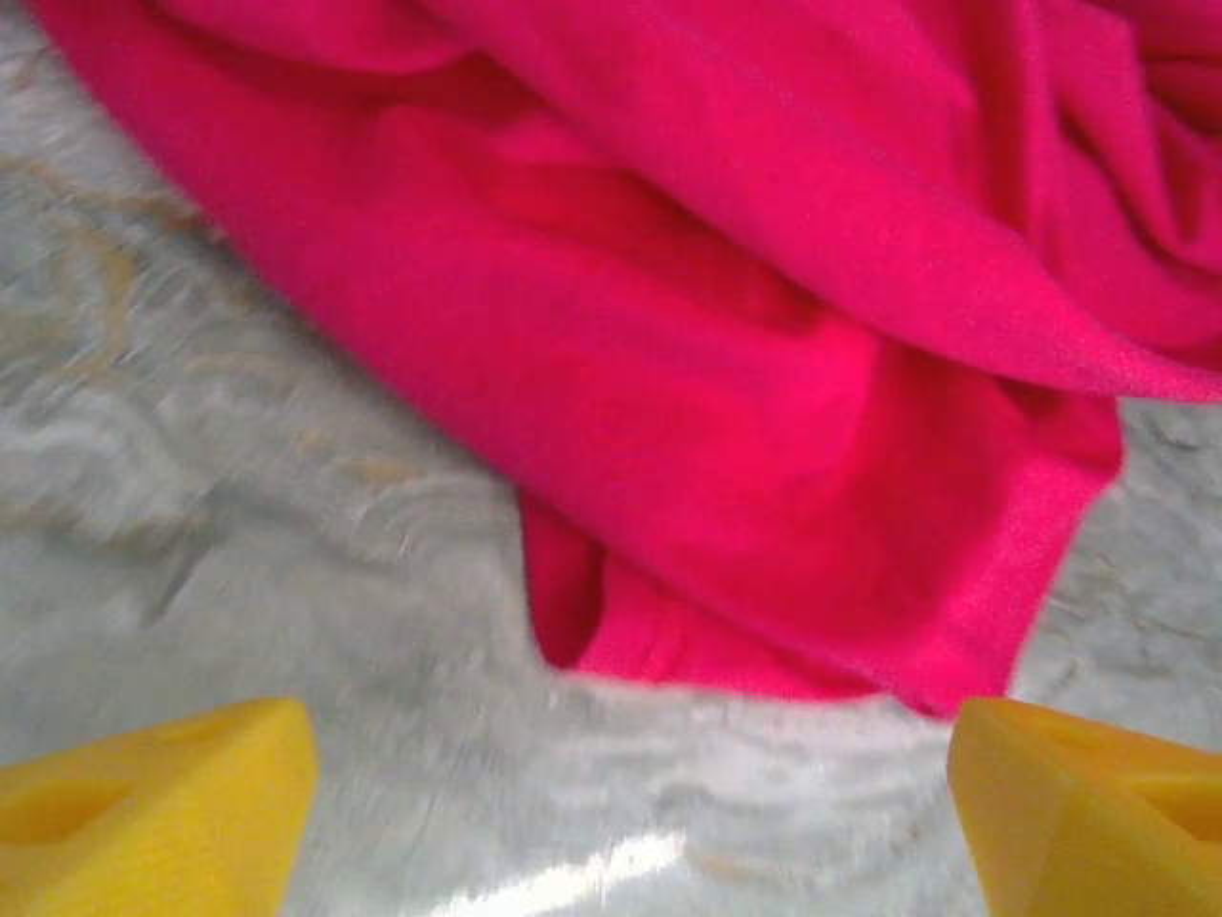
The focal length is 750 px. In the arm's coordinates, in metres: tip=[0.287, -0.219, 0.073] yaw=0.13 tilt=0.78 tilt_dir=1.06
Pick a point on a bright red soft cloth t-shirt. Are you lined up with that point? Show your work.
Bright red soft cloth t-shirt: pixel (791, 287)
Where the gripper would land if lowered straight down: (475, 683)
Error right in the image ≈ 0.050 m
Error up in the image ≈ 0.077 m
Image right, in the arm's axes = (cos(yaw), sin(yaw)) = (cos(0.13), sin(0.13)) = (0.992, 0.130)
Image up, in the arm's axes = (-sin(yaw), cos(yaw)) = (-0.130, 0.992)
Move = error right * image right + error up * image up = 0.050 * (0.992, 0.130) + 0.077 * (-0.130, 0.992) = (0.040, 0.083) m
Target = tip + move = (0.287, -0.219) + (0.040, 0.083) = (0.327, -0.136) m
Distance to move = sqrt(0.040^2 + 0.083^2) = 0.092 m
Lined up (within 0.02 m)? 0.092 >= 0.02, so no
